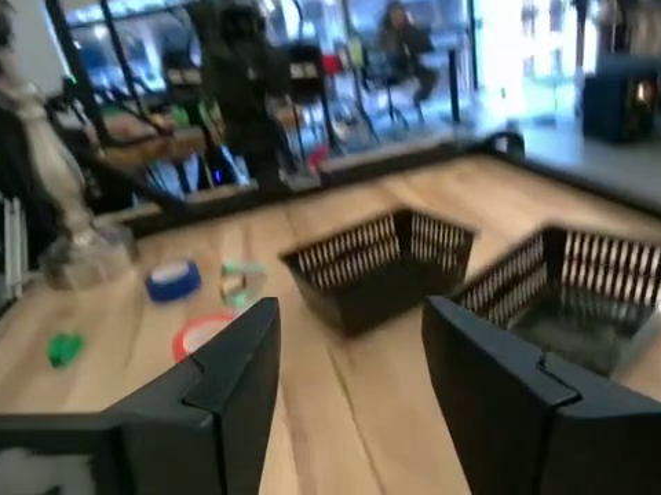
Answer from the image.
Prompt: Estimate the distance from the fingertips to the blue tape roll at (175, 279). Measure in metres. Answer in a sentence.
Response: From the end effector fingertips to the blue tape roll at (175, 279) it is 0.424 m.

